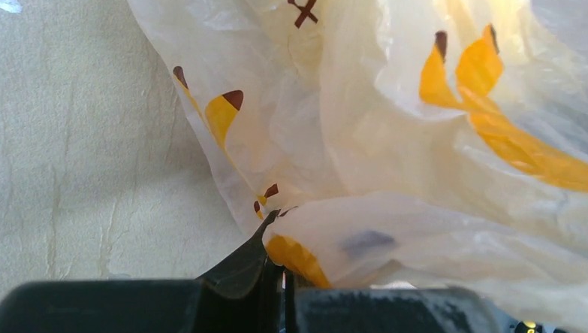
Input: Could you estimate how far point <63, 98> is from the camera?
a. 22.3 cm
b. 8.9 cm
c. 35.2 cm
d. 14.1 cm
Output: d
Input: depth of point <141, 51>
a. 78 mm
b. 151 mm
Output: b
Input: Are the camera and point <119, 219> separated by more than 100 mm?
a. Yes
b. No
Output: a
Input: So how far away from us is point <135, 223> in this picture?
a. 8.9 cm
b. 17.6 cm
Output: b
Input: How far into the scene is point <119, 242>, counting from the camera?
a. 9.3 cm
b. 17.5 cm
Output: b
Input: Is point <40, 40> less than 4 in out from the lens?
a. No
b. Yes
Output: a
